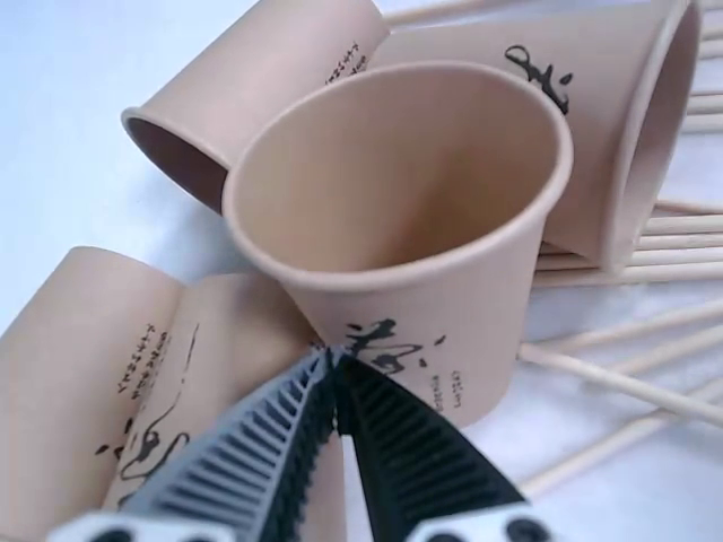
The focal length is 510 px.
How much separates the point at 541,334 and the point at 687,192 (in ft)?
0.246

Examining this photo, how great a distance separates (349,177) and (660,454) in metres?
0.127

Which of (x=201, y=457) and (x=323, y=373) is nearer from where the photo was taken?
(x=201, y=457)

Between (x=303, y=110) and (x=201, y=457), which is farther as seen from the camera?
(x=303, y=110)

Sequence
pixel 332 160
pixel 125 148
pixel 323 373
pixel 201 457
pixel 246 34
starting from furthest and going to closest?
1. pixel 125 148
2. pixel 246 34
3. pixel 332 160
4. pixel 323 373
5. pixel 201 457

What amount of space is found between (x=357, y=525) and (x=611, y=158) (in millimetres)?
135

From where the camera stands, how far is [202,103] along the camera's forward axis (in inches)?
6.55

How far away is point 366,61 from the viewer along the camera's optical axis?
193 mm

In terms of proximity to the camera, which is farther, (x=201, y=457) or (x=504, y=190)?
(x=504, y=190)

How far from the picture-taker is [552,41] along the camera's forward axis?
13.8cm

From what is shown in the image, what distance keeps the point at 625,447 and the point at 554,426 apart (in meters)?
0.021

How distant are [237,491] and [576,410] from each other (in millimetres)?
122

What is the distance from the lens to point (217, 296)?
0.525ft

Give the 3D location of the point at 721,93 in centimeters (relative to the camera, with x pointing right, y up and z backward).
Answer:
(13.8, 6.9, -19.5)

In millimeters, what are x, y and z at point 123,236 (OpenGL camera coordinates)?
(-113, 17, -243)

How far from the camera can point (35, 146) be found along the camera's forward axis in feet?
0.932

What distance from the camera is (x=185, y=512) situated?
0.083 metres

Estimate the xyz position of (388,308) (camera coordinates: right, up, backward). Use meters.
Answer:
(0.005, -0.007, -0.098)

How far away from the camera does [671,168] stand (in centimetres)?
19.0

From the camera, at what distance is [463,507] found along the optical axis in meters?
0.082

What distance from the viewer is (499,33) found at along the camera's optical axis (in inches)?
5.87

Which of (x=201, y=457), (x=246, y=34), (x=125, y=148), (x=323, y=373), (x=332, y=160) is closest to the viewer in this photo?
(x=201, y=457)
